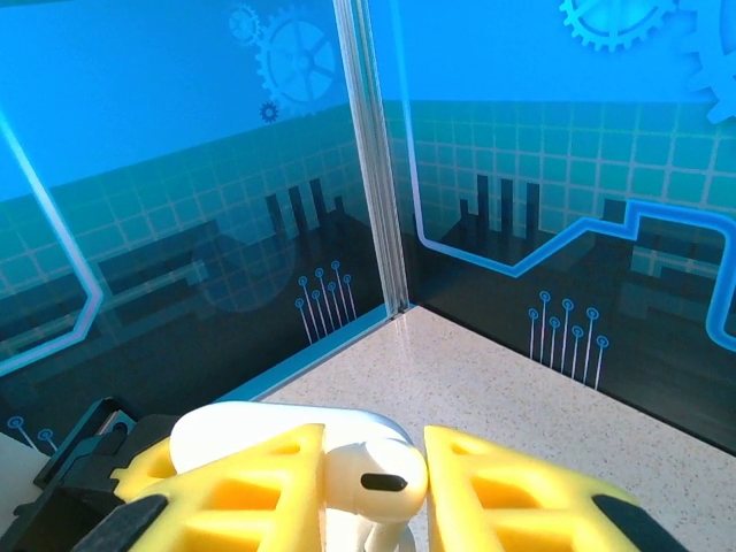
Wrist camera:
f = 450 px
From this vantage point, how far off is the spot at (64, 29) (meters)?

0.522 meters

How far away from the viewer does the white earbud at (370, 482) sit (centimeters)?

8.7 centimeters

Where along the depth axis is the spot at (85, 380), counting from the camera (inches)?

25.6 inches

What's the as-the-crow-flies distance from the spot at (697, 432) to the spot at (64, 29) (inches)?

36.0 inches

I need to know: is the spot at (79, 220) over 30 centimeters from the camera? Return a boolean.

true

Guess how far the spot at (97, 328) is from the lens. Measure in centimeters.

64.0 centimeters

